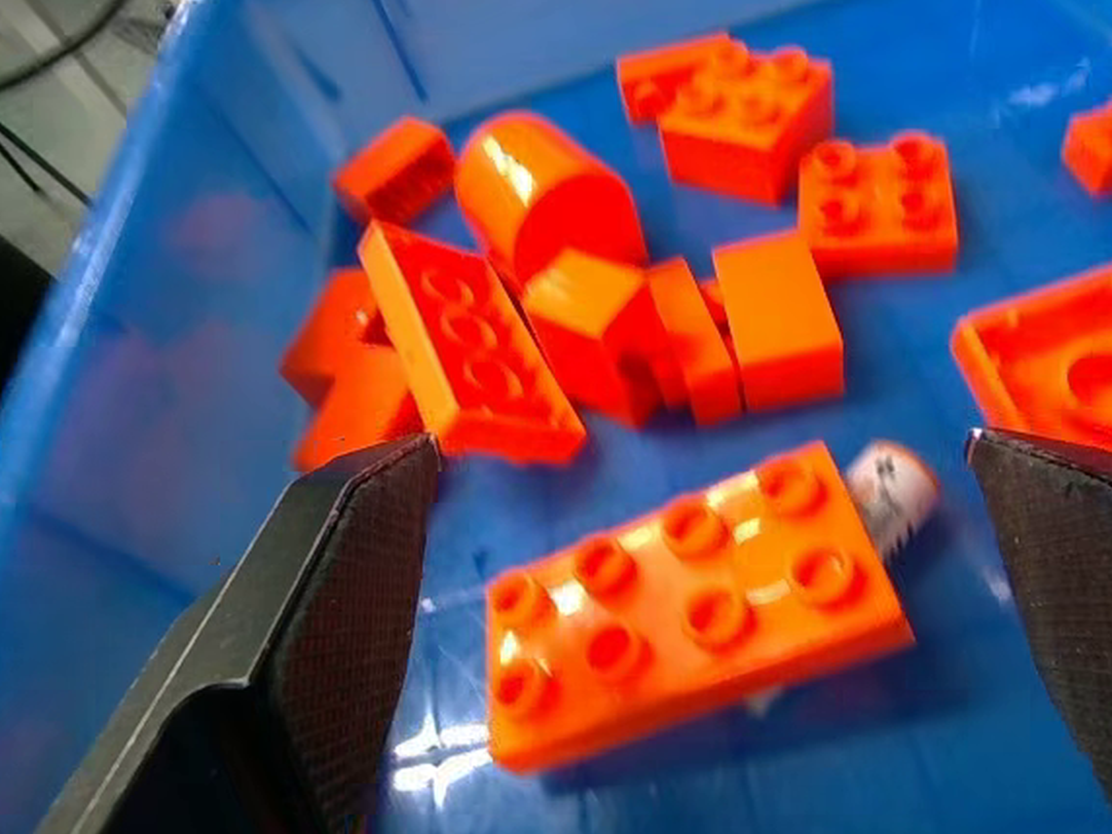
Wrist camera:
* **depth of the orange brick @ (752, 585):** 113mm
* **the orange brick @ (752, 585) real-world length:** 60mm
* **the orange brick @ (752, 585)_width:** 31mm
